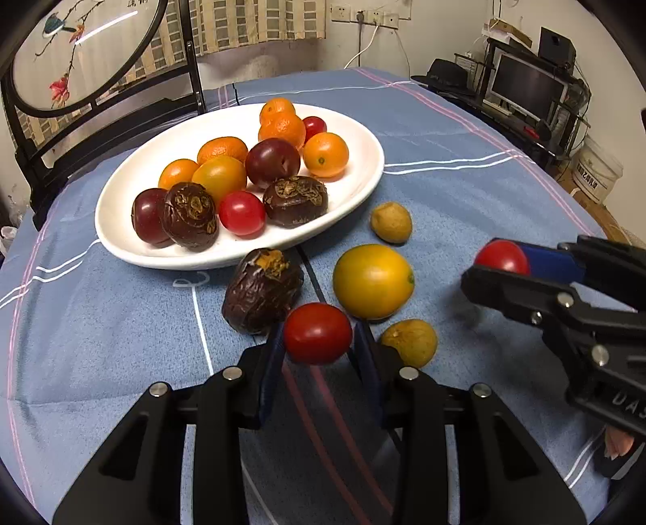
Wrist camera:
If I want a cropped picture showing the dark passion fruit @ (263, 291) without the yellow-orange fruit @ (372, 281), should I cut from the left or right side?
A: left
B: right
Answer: B
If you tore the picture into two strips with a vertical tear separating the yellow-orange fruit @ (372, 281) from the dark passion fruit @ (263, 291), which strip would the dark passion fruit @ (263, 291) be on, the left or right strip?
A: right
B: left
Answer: B
